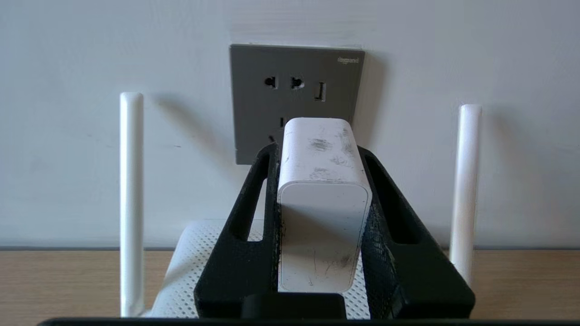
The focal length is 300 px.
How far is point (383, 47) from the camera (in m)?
0.195
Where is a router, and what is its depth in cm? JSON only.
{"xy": [181, 267], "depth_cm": 23.8}
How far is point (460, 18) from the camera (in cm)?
19.0
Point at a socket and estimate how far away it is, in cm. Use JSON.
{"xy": [297, 97], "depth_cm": 20.3}
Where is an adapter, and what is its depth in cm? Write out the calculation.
Location: (322, 204)
Edges: (279, 204), (369, 207)
Size in the image = √((369 - 279)² + (207 - 204)²) = 90 px
Real size ≈ 2.9 cm
Distance = focal length × real size / size in the image = 300 × 2.9 / 90 = 9.7 cm
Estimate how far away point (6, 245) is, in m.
0.273
